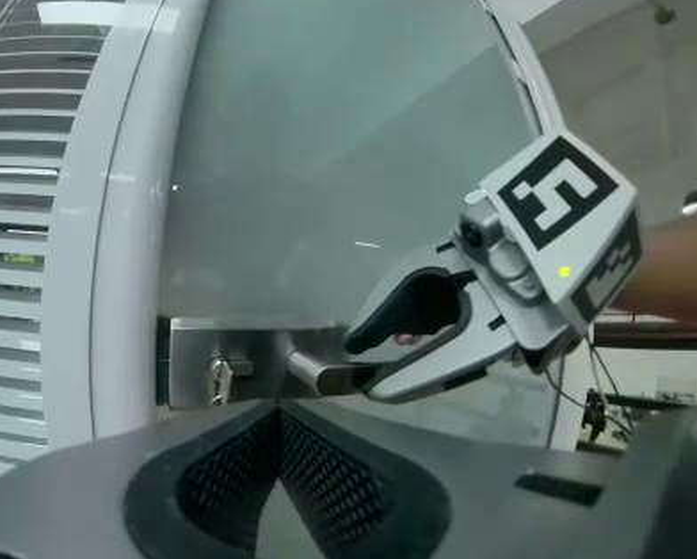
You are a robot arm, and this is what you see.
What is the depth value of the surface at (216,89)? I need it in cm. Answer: 20.8 centimeters.
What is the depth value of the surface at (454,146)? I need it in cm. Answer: 41.2 centimeters.
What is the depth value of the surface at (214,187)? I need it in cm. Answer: 20.7 centimeters.
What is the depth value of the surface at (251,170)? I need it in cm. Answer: 22.7 centimeters.
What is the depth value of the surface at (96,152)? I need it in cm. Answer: 11.7 centimeters.
